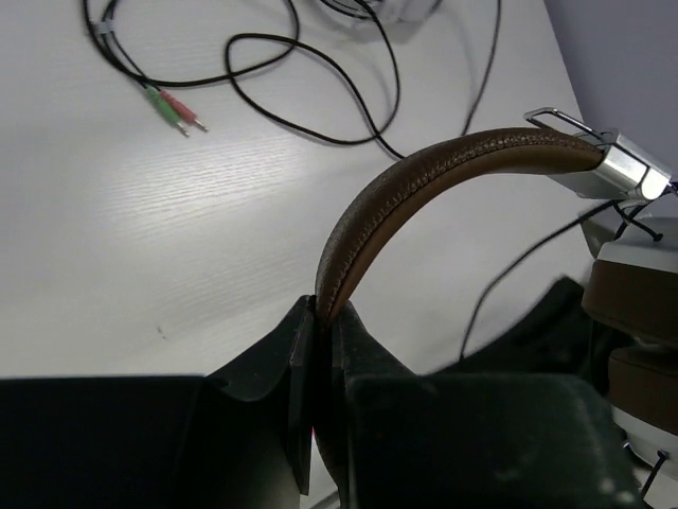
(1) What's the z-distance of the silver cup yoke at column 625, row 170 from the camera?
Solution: That's 5 in.
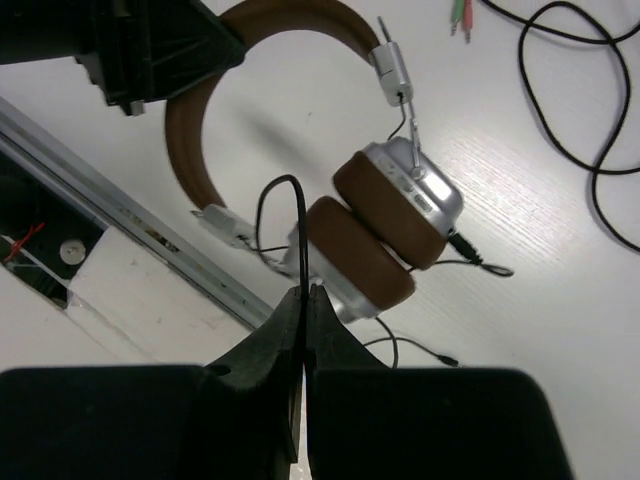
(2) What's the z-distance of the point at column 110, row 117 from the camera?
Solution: That's 17 in.
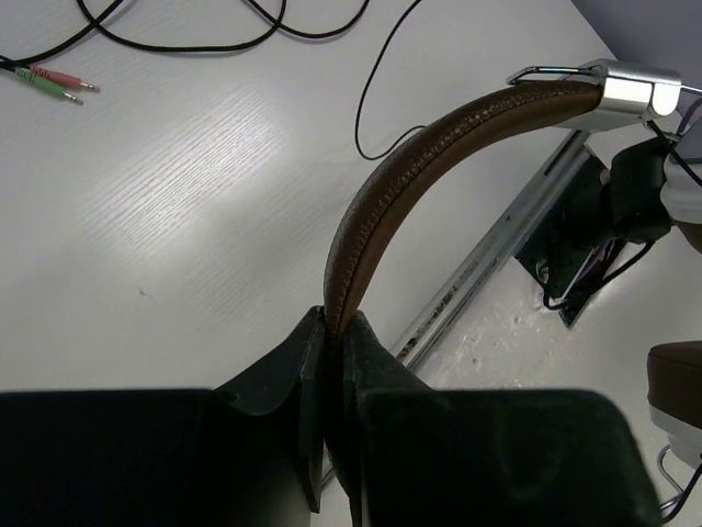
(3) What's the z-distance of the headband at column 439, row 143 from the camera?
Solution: That's 5 in.
